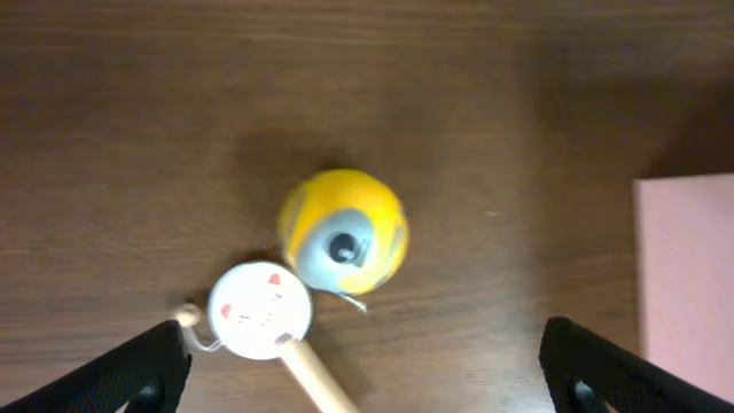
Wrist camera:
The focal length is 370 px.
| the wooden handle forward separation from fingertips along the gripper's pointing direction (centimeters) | 6.8 |
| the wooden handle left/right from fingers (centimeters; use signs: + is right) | -3.5 |
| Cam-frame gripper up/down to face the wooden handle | down |
